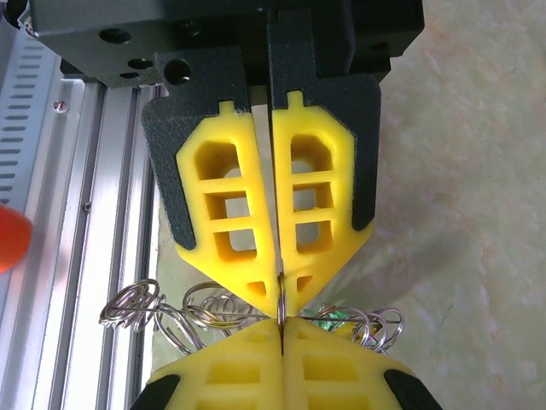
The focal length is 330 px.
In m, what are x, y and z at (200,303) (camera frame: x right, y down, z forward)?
(-0.055, 0.072, 0.242)

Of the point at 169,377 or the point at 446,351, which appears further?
the point at 446,351

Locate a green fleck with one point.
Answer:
(334,317)

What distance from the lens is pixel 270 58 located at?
76 millimetres

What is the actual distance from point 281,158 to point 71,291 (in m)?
0.232

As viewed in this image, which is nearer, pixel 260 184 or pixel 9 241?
pixel 260 184

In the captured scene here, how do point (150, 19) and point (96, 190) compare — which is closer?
point (150, 19)

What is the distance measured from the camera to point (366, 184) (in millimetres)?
87

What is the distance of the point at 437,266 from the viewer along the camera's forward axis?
26.8cm

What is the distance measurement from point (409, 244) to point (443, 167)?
84 mm

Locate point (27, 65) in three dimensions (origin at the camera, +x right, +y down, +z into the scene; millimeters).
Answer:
(-228, -129, 302)

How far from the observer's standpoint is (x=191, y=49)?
0.079m

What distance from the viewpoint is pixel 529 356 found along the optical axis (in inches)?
9.81

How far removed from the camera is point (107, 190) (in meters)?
0.270

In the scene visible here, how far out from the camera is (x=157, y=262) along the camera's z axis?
25.2cm

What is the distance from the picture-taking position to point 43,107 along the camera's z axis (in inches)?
11.36

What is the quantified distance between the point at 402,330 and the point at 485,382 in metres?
0.070

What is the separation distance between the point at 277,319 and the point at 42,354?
8.77 inches
